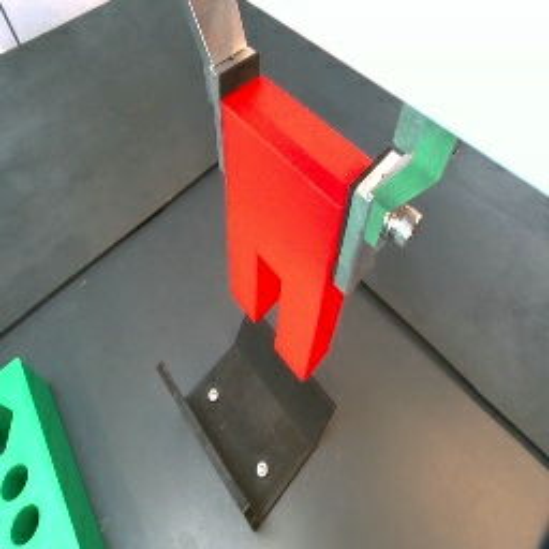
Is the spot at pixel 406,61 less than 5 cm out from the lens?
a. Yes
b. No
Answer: b
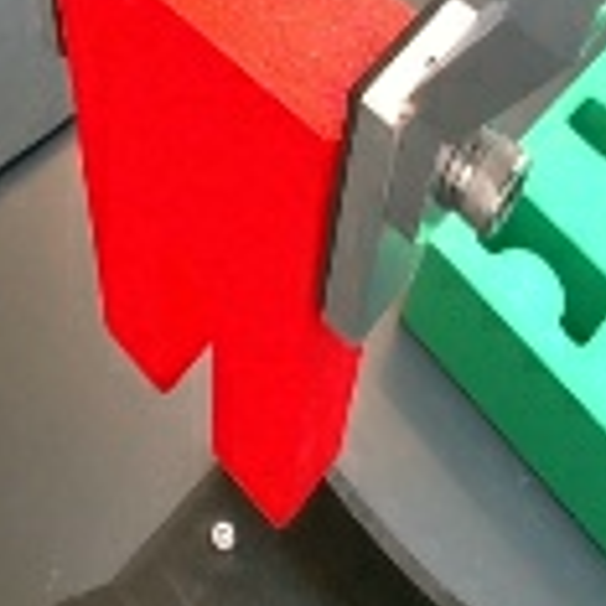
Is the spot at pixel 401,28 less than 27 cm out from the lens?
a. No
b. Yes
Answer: b
